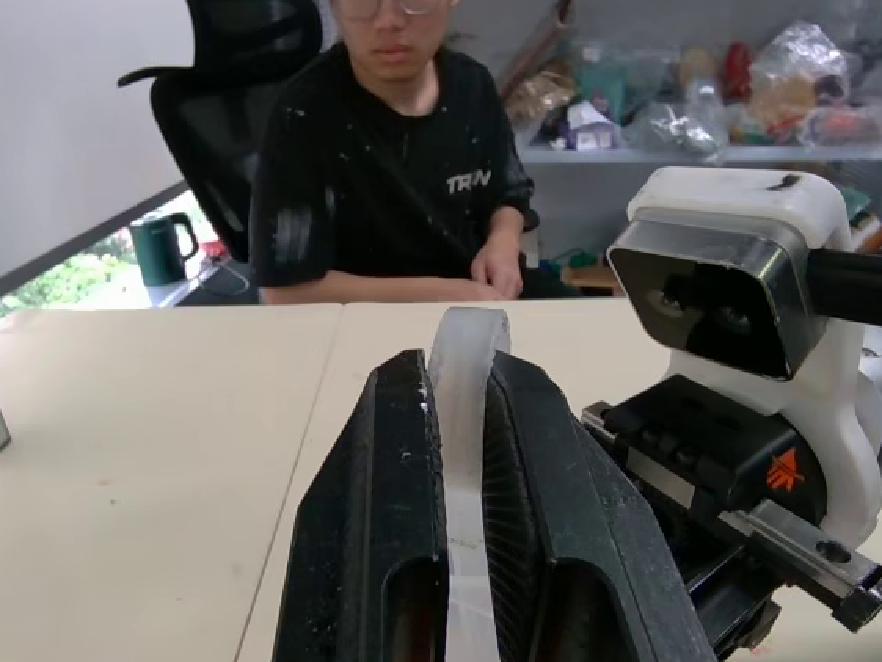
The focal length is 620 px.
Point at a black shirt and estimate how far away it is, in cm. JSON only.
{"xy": [388, 167], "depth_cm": 88.1}
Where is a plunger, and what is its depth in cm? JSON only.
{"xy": [463, 371], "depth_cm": 9.5}
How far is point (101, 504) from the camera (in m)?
0.41
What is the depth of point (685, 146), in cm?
136.4
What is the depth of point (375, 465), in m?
0.07
